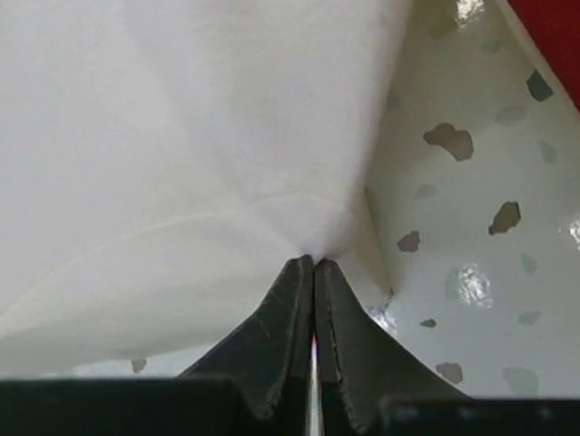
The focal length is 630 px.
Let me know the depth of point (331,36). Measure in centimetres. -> 23.3 cm
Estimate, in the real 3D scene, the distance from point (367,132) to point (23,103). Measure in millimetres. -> 172 mm
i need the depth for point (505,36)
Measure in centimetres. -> 22.6 cm
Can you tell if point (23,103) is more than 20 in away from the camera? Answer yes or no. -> no
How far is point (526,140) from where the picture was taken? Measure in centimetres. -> 23.0 cm
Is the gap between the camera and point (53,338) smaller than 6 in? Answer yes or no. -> no
